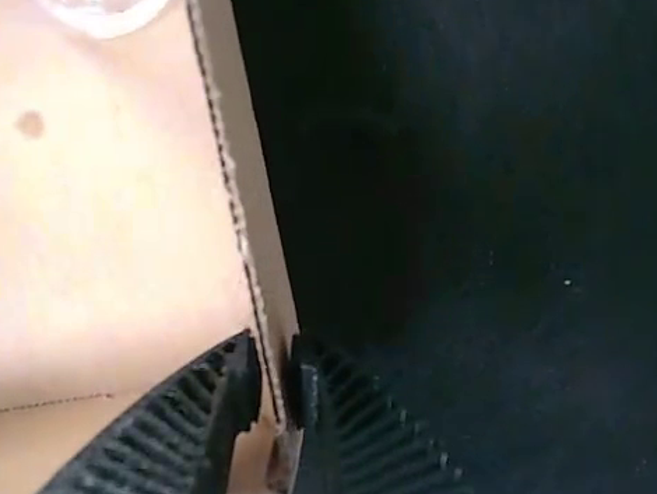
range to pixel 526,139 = 0.14 metres
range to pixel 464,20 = 0.14 metres
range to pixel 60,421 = 0.15 metres
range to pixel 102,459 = 0.09 metres
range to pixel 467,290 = 0.15 metres
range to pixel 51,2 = 0.14 metres
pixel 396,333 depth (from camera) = 0.15 metres
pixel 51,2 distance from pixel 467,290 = 0.11 metres
